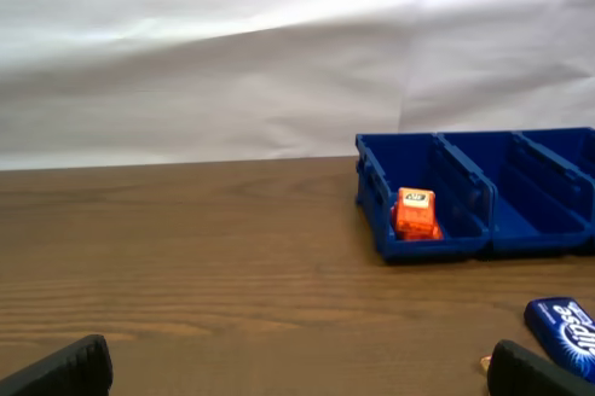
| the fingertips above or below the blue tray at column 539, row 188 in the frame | below |
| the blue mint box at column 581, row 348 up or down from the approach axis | down |
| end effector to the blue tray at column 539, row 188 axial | 0.342 m |
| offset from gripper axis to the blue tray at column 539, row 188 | right 0.250 m and down 0.088 m |
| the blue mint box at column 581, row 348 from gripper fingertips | 0.274 m |
